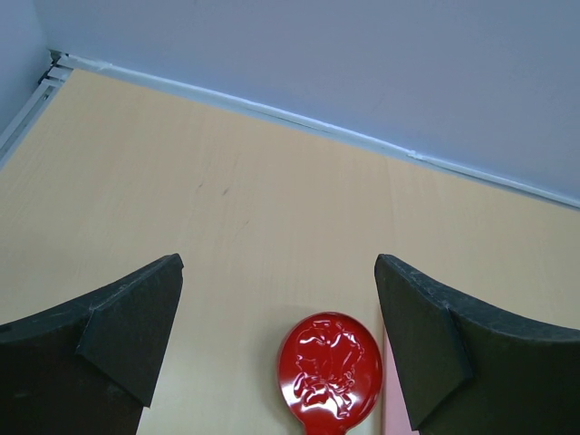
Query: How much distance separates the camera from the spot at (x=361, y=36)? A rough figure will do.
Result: Approx. 48 cm
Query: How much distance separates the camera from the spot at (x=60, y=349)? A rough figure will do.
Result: Approx. 7 cm
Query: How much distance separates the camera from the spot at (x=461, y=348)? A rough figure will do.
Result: Approx. 8 cm
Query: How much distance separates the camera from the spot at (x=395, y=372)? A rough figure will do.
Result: Approx. 41 cm
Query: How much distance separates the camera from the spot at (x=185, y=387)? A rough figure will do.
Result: Approx. 34 cm
